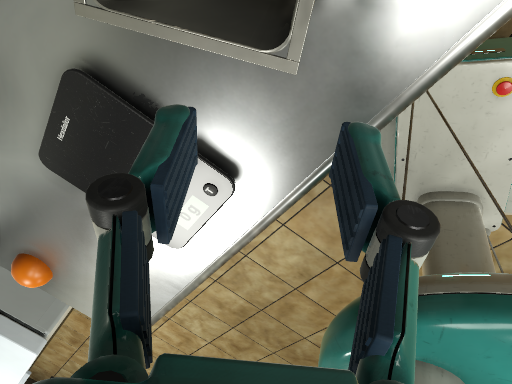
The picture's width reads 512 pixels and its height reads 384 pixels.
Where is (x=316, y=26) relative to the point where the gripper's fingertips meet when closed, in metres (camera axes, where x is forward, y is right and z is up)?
(0.191, 0.047, 0.128)

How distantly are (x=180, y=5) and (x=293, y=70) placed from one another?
0.322 ft

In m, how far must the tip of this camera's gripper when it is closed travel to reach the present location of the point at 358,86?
0.245

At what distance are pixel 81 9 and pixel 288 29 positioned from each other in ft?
0.468

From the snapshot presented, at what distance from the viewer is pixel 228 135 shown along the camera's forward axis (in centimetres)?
42.0

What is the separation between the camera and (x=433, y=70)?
1.065 ft

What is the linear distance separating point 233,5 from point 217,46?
0.177ft

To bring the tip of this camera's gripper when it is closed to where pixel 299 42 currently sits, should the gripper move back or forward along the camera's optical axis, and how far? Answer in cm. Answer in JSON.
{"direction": "forward", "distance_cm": 10.8}

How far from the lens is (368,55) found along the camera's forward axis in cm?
33.0

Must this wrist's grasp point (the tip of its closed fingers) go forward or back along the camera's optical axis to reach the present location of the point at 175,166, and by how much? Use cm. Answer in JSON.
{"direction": "back", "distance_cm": 2.1}

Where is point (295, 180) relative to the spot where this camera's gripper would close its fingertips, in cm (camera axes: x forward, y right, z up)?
(29.8, 4.1, 0.3)

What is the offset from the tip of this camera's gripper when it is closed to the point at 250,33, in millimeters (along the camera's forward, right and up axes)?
(129, -7, 97)

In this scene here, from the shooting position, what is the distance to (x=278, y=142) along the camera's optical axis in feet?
1.341

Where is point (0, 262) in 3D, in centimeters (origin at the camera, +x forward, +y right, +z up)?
(74.7, -48.7, -13.4)

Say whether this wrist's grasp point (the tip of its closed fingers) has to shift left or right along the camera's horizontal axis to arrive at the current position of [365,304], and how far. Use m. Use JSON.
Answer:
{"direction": "right", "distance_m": 0.024}

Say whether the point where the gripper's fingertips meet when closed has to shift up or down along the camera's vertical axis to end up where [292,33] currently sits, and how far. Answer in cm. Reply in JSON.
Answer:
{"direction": "up", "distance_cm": 8.8}

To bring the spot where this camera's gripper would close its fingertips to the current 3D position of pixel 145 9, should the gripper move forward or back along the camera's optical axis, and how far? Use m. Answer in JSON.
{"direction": "forward", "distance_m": 0.133}

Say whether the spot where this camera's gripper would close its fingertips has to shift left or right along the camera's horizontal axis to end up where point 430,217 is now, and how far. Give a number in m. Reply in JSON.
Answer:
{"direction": "right", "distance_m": 0.042}

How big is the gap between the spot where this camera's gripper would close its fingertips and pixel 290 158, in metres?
0.285

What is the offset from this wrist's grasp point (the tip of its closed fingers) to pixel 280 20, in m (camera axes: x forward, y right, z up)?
(0.146, 0.015, 0.113)
